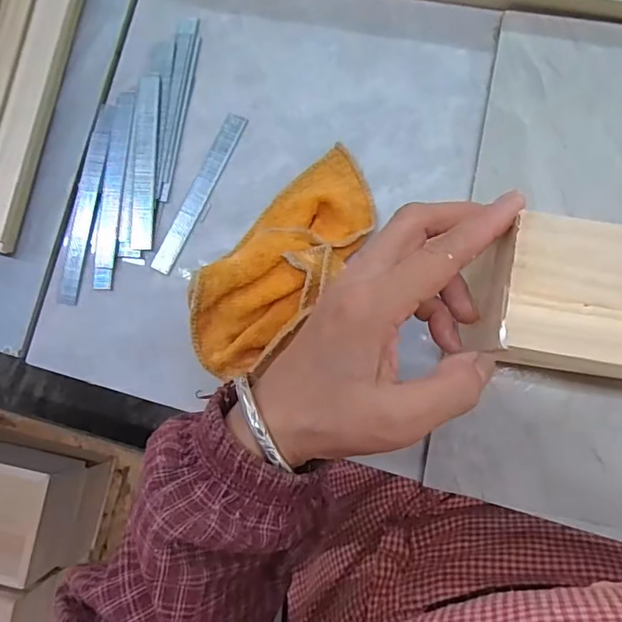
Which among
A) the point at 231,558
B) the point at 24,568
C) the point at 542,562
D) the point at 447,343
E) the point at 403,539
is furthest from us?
the point at 24,568

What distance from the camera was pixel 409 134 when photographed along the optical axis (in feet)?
1.08

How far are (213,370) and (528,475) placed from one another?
0.641 ft

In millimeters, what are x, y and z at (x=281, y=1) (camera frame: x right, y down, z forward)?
(-19, -207, 342)

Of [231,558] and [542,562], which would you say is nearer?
[231,558]

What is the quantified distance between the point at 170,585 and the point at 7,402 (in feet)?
3.44

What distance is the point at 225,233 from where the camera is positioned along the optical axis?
13.21 inches

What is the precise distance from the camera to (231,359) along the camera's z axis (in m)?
0.30

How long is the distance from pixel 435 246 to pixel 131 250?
0.687 ft

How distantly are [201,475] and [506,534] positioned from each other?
0.21 m

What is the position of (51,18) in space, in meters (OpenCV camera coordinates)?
(-0.174, -0.197, 0.343)

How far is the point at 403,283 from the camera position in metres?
0.20

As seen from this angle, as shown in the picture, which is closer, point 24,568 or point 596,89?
point 596,89

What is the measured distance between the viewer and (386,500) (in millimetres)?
367

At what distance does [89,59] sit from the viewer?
1.149 ft

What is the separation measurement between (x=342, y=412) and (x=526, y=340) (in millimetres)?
81

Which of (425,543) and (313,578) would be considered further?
(313,578)

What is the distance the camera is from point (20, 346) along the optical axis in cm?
33.7

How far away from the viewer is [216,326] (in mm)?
307

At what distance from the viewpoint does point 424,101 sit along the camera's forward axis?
1.082ft

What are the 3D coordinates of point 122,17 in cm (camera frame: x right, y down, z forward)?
(-13.1, -20.3, 35.4)

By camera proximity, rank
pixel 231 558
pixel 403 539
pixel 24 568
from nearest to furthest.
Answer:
1. pixel 231 558
2. pixel 403 539
3. pixel 24 568

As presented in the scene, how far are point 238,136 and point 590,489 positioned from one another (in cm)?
30.6
